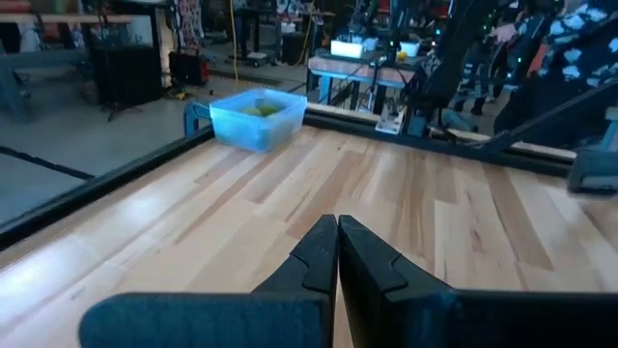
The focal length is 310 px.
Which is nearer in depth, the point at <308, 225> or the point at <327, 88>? point at <308, 225>
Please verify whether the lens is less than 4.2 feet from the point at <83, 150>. no
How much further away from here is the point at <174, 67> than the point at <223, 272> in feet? 12.5
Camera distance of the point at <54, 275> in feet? 0.9
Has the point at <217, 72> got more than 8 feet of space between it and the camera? yes
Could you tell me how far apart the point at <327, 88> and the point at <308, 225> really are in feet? 4.8
